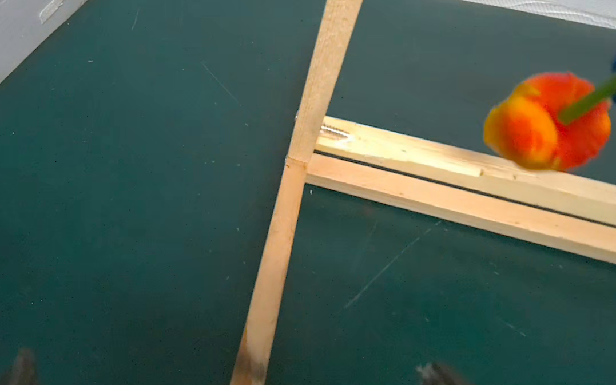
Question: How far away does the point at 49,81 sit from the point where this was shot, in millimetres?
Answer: 233 millimetres

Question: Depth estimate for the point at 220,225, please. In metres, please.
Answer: 0.196 metres

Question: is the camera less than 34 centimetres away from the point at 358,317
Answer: yep

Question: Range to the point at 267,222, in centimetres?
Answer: 20.2 centimetres

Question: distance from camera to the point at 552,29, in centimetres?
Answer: 37.5 centimetres

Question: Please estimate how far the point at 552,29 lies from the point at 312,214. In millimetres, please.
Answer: 300 millimetres

